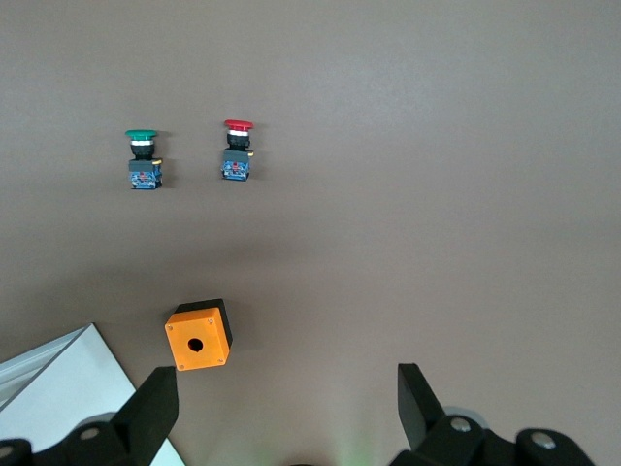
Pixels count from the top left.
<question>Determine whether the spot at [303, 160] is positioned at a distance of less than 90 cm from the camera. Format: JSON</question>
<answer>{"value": true}</answer>
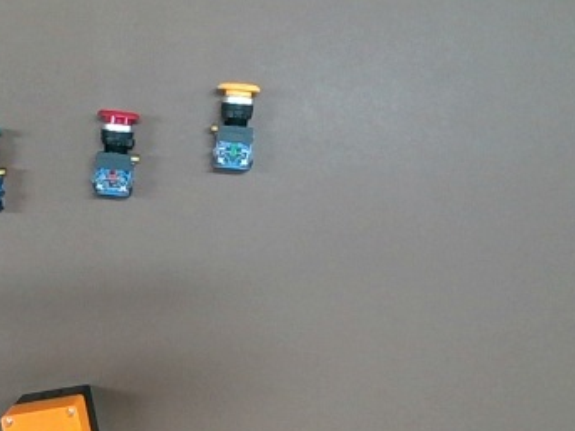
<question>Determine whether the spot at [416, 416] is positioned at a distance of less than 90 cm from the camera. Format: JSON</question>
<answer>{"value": true}</answer>
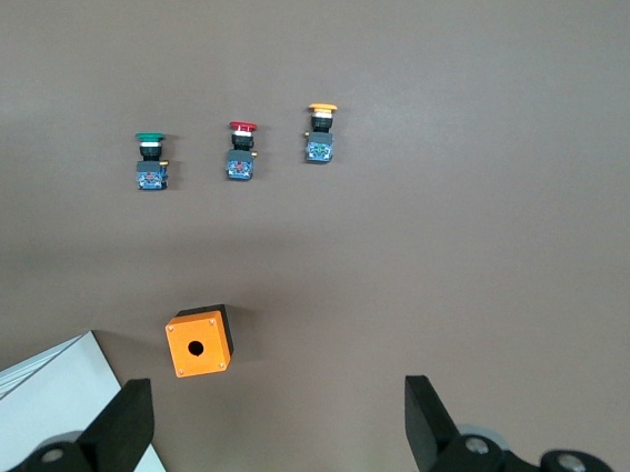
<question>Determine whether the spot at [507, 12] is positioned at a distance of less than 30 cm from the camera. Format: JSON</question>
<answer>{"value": false}</answer>
